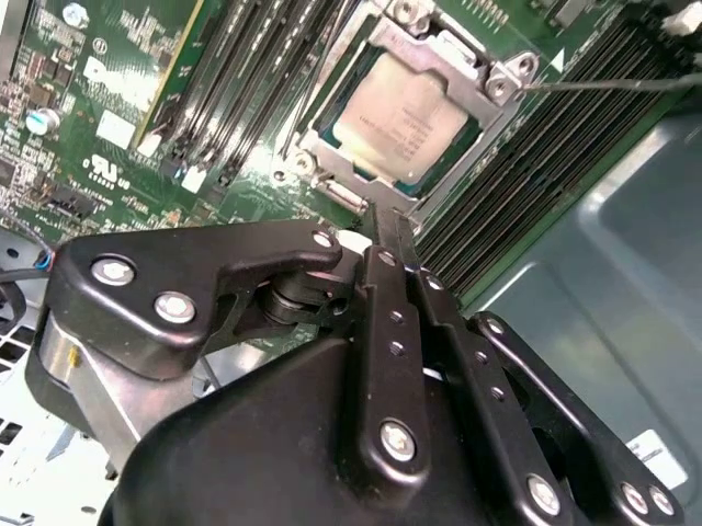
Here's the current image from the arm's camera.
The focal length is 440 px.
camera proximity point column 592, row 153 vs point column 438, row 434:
point column 438, row 434
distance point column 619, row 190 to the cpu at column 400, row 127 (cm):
10.1
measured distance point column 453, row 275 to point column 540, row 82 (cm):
9.4
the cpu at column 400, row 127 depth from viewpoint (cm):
17.3
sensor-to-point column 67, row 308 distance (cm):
6.6
